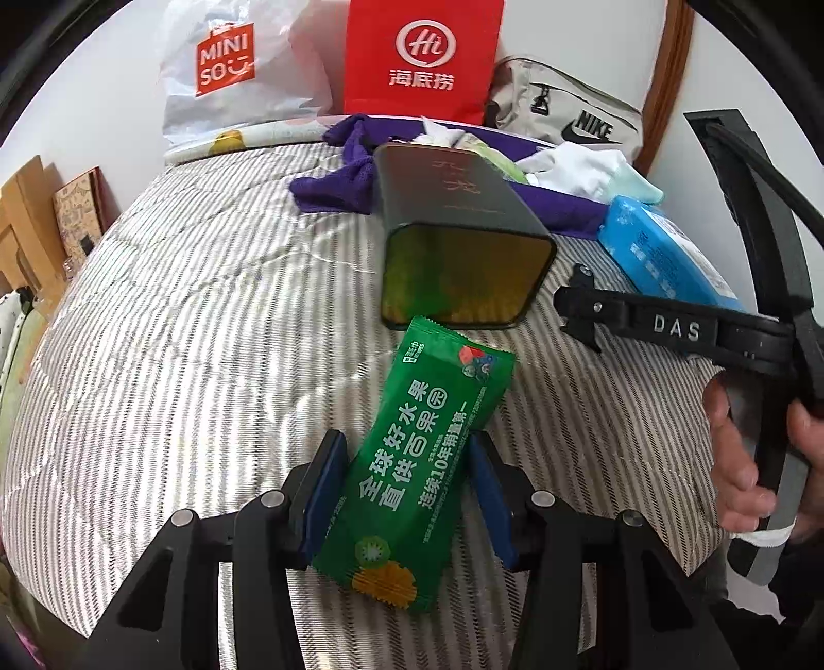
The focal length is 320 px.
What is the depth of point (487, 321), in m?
0.167
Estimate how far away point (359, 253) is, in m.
0.200
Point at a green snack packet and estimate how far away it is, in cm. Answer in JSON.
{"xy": [420, 464], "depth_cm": 11.8}
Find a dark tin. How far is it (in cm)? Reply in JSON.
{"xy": [459, 243], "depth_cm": 12.3}
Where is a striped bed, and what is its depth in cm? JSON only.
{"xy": [206, 335], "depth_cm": 14.8}
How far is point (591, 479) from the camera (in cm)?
12.6
